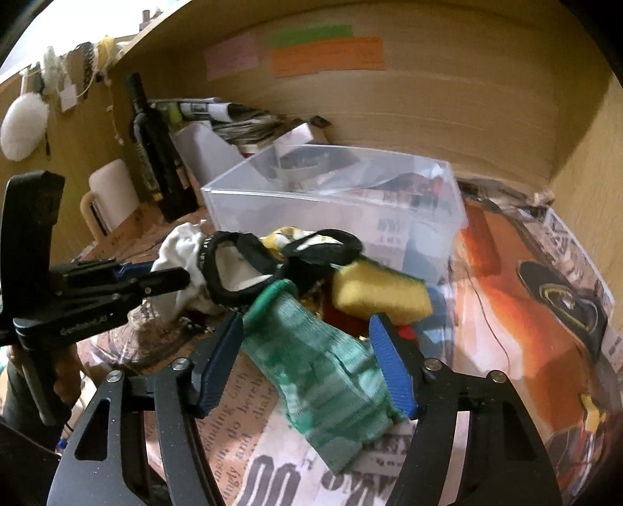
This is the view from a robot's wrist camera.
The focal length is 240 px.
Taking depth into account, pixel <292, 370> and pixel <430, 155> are 39.5cm apart.
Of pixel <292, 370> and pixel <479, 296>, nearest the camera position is pixel <292, 370>.
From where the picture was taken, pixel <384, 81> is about 29.9cm away.
